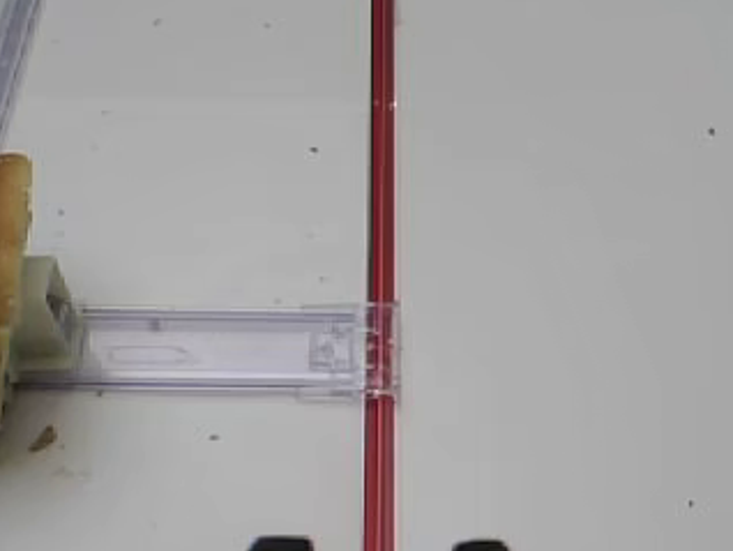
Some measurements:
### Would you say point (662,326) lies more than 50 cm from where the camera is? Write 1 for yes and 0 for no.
0

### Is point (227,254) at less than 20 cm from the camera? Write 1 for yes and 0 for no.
0

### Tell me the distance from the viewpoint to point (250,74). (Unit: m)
0.458 m

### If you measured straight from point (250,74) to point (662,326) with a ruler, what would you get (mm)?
194 mm

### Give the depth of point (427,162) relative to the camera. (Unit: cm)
42.6 cm

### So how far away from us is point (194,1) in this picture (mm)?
486 mm

